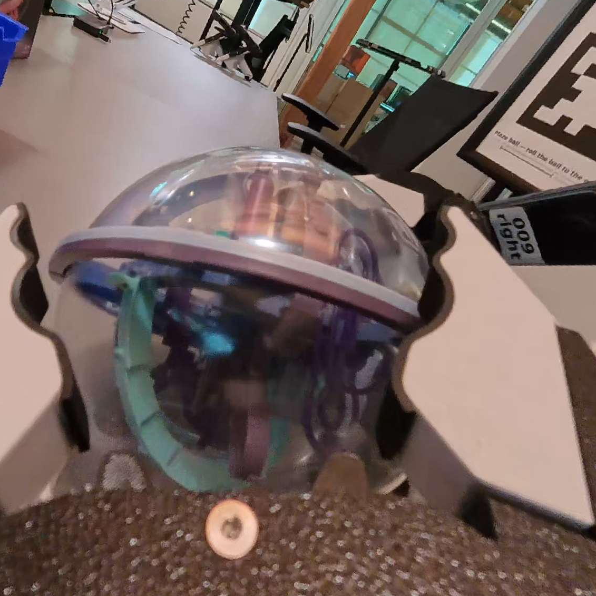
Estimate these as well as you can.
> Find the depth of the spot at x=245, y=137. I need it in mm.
813 mm
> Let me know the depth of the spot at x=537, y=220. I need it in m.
0.272 m
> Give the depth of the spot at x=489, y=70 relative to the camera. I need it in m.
3.843 m
